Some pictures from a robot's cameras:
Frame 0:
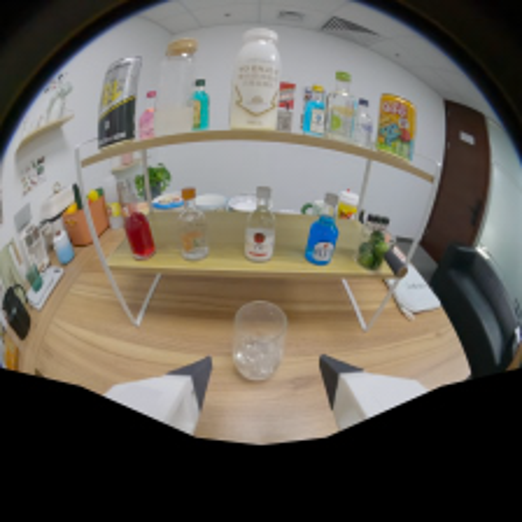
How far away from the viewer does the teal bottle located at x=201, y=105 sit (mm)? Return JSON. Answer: {"answer_mm": 235}
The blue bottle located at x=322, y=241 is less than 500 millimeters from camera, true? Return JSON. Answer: {"answer": true}
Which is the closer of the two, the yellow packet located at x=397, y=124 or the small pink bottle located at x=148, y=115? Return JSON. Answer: {"answer": "yellow packet"}
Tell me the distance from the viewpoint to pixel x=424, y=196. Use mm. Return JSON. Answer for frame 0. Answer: {"answer_mm": 1992}
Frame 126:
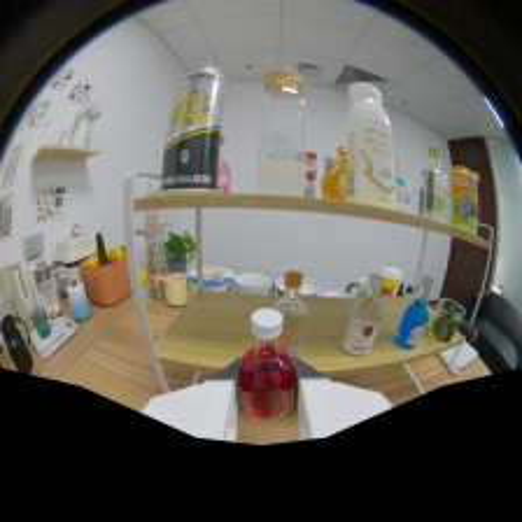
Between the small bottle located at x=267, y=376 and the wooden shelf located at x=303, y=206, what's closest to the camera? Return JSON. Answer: {"answer": "small bottle"}
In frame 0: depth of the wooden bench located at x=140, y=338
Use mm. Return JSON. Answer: {"answer_mm": 323}
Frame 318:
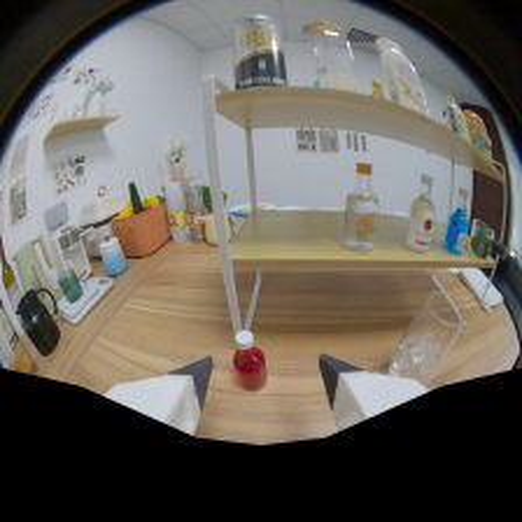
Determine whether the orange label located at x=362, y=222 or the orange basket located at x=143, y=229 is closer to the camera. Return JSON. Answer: {"answer": "orange label"}
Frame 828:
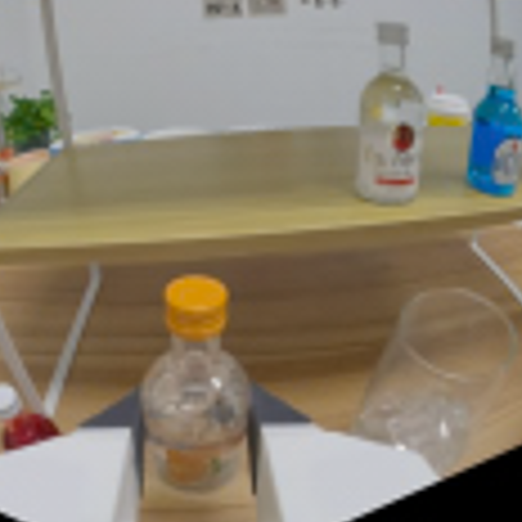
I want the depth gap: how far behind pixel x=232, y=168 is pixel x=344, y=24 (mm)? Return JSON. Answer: {"answer_mm": 1466}
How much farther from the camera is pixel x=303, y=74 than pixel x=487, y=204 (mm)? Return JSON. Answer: {"answer_mm": 1640}
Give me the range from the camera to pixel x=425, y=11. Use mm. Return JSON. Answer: {"answer_mm": 1730}
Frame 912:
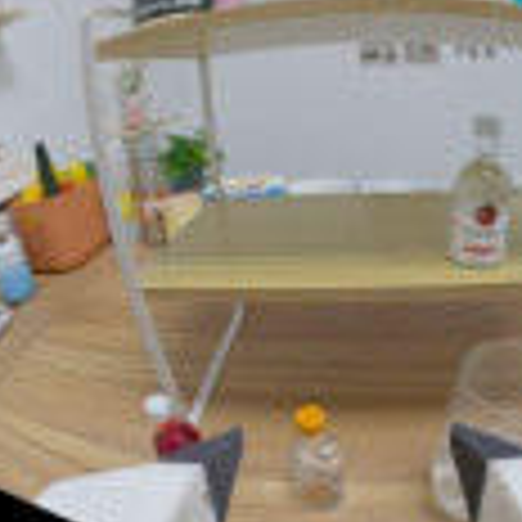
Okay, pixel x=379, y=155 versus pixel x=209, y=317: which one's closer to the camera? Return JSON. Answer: {"answer": "pixel x=209, y=317"}
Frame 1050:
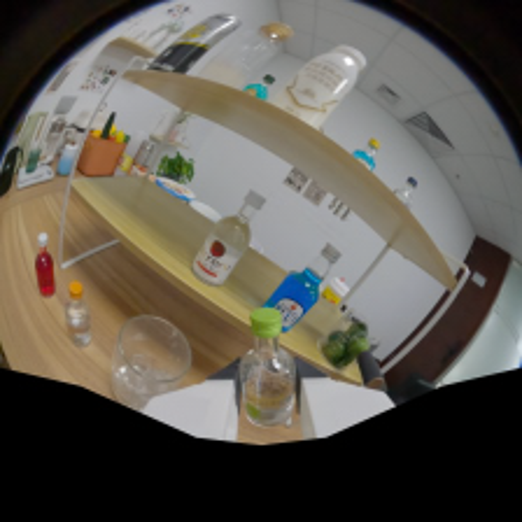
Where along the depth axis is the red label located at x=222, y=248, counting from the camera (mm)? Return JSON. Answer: {"answer_mm": 179}
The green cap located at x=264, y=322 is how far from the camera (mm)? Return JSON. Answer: {"answer_mm": 93}
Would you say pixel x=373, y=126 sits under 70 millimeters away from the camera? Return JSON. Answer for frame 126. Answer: {"answer": false}
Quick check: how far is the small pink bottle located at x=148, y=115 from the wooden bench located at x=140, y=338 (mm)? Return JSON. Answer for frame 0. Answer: {"answer_mm": 405}
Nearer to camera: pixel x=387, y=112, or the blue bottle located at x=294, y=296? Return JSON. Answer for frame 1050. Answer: {"answer": "blue bottle located at x=294, y=296"}
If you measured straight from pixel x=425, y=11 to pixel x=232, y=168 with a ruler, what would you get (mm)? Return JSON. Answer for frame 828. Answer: {"answer_mm": 2178}
